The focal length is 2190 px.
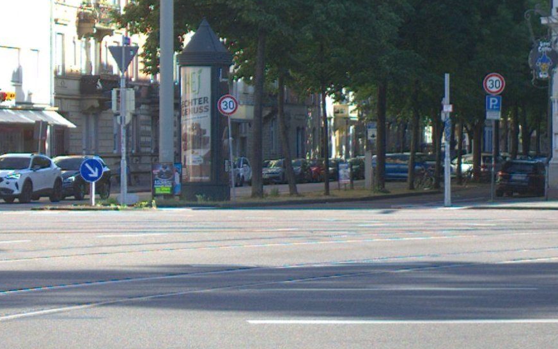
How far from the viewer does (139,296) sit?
19.4 metres

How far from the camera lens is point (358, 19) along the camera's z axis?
227 feet

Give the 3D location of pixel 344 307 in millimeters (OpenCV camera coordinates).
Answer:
(552, 1112, 18552)

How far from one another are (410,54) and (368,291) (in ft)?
197

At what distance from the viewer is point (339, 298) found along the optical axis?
63.5ft

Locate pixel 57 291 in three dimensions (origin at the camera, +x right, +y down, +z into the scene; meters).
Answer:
(-2.01, 1.05, 19.74)

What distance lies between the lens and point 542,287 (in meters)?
20.9

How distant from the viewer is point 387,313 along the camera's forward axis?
1806 cm

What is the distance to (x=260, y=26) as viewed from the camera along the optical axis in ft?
232

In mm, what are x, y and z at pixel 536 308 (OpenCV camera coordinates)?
(2177, 1125, 18661)

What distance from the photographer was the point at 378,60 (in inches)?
3144

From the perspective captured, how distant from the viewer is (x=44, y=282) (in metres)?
21.1

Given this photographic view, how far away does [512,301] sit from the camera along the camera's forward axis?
19327 millimetres
